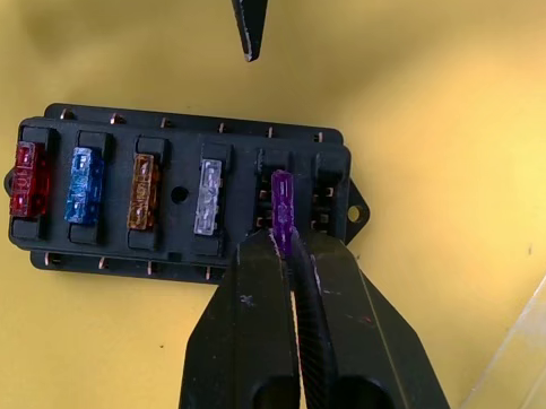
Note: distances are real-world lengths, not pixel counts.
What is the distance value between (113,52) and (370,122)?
9.0 cm

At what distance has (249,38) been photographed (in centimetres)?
11.6

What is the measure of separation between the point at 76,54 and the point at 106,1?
0.82 inches

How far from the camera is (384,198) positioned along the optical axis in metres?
0.15

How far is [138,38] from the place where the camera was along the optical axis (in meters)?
0.15

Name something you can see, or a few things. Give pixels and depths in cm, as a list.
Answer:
- purple fuse (283, 222): 10.5 cm
- black fuse box (181, 231): 12.4 cm

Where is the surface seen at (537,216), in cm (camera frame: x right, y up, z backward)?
(8.9, -0.4, -15.4)

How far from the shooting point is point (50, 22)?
144 mm

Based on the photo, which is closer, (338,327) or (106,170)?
(338,327)

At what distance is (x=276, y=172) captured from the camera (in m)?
0.12

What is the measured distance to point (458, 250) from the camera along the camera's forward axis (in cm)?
15.1

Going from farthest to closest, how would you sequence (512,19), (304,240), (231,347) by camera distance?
(512,19), (304,240), (231,347)

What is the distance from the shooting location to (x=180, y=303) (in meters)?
0.14

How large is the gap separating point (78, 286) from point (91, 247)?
0.084 ft

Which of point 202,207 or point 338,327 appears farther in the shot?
point 202,207

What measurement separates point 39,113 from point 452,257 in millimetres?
146

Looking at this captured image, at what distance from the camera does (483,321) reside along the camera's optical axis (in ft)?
0.49

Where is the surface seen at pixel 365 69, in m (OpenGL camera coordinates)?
(0.031, 0.046, -0.151)
